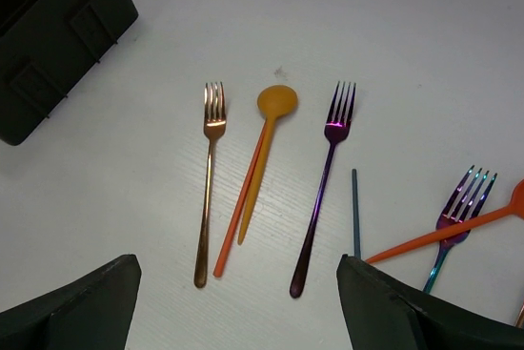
Q: If you flipped this picture across its vertical axis, on which side of the black cutlery caddy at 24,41 would the purple fork at 339,121 be: left or right?
A: left
Q: If the robot must leave behind whichever item appears nearer the top of the photo, which of the black cutlery caddy or the copper fork at 214,117 does it take?
A: the copper fork
Q: If this picture were projected onto a translucent screen, which side would the black cutlery caddy be on for someone watching from behind it: right or left?
A: right
Q: To move the purple fork at 339,121 onto the spot of the copper fork at 214,117 by the shortest path, which way does it go in the image, right or left?
A: left
